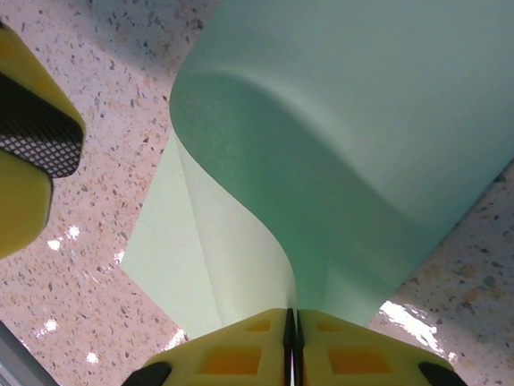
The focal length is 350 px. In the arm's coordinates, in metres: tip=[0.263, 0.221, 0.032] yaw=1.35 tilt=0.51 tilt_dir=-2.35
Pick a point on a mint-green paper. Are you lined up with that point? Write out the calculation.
Mint-green paper: pixel (354, 108)
Going straight down, the gripper lands at: (324, 286)
Offset right in the picture ≈ 0.008 m
Offset up in the picture ≈ 0.056 m
Picture right, in the arm's axes = (cos(yaw), sin(yaw)) = (cos(1.35), sin(1.35)) = (0.219, 0.976)
Picture up, in the arm's axes = (-sin(yaw), cos(yaw)) = (-0.976, 0.219)
Move = offset right × picture right + offset up × picture up = 0.008 × (0.219, 0.976) + 0.056 × (-0.976, 0.219) = (-0.053, 0.020) m
Target = tip + move = (0.263, 0.221) + (-0.053, 0.020) = (0.210, 0.241) m
Length of the move = √((-0.053)² + 0.020²) = 0.057 m
Lined up (within 0.02 m)? 0.057 ≥ 0.02, so no
